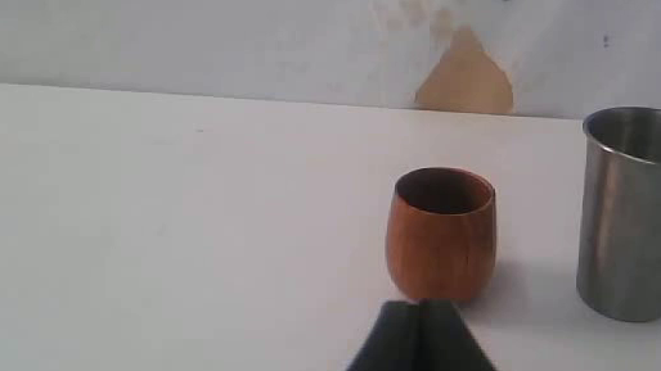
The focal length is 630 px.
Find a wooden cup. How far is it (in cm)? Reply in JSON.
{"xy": [441, 238], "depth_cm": 37.5}
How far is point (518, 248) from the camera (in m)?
0.478
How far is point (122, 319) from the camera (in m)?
0.392
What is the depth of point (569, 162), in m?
0.621
